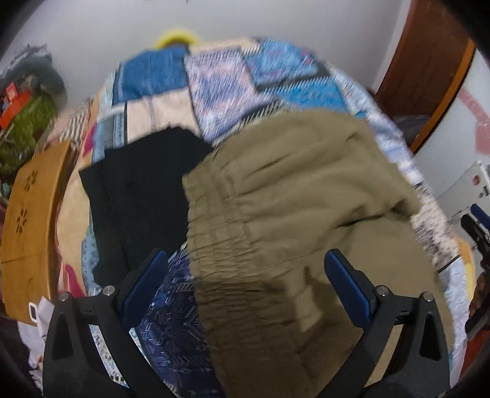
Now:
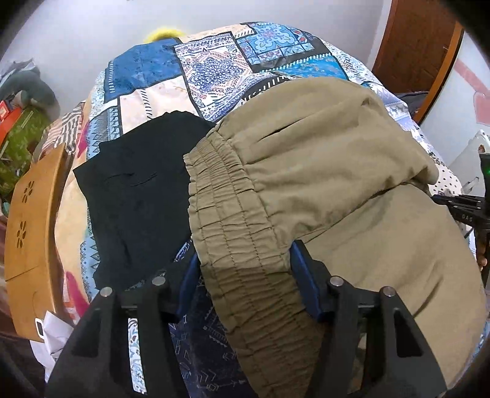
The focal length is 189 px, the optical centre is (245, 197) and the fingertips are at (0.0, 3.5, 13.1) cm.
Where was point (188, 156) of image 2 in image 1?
[187, 180]
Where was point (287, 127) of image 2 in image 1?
[274, 164]
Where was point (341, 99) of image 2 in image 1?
[327, 135]
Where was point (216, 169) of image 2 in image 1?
[212, 198]
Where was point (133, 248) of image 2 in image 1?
[131, 251]
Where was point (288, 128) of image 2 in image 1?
[275, 165]
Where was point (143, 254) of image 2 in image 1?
[139, 258]
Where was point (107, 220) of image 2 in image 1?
[108, 223]
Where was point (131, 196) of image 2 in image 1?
[132, 204]
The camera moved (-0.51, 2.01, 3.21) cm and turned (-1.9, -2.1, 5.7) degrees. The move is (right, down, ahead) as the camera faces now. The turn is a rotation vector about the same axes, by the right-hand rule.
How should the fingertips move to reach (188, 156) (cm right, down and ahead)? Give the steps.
Match in image 1: (187, 180)
Lens distortion: small
With the camera's turn undone = (187, 180) rotated by (1.9, 2.1, -5.7) degrees = (193, 179)
Disparity in y = 179 - 156 = 23 px
Pixels from centre = 179 - 197 = -18 px
Depth = (focal length * move down - pixels from centre * move ahead) / disparity = (189 * 2.01 - (-18) * 3.21) / 23 = (379.89 - (-57.78)) / 23 = 437.67 / 23 = 19.0 cm
Right of the camera ~ -6.0 cm
Down from the camera ~ -4.4 cm
From the fingertips = (right, down, depth) - fingertips = (-6.0, -4.4, 19.0) - (0.0, 3.5, 13.1) = (-6.0, -7.9, 5.9) cm
Is that point where the fingertips would close? no
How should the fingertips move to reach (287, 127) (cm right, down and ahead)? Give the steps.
Match in image 1: (274, 164)
Lens distortion: too large to triangulate
Depth by eye ~ 15.5 cm
Right of the camera ~ 3.6 cm
Down from the camera ~ -6.2 cm
From the fingertips = (right, down, depth) - fingertips = (3.6, -6.2, 15.5) - (0.0, 3.5, 13.1) = (3.6, -9.7, 2.4) cm
Is that point where the fingertips would close? no
